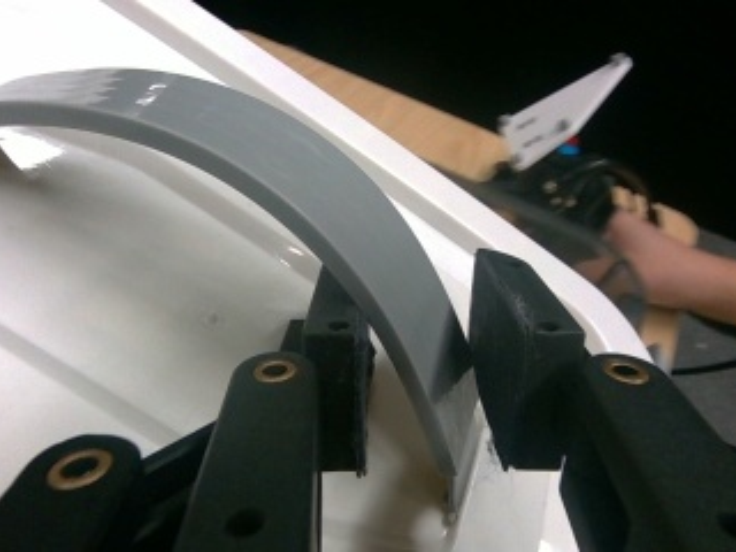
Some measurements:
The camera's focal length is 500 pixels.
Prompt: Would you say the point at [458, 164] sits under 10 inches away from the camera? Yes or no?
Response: no

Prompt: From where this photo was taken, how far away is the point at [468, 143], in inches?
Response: 21.0 inches.

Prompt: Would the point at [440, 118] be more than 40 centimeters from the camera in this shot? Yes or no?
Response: yes

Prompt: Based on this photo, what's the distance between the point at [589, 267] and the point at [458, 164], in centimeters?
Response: I get 21.3 centimeters.

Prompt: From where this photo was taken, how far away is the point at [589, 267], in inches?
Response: It's roughly 13.1 inches from the lens.

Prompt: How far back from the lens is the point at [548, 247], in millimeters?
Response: Somewhere near 337 millimeters.

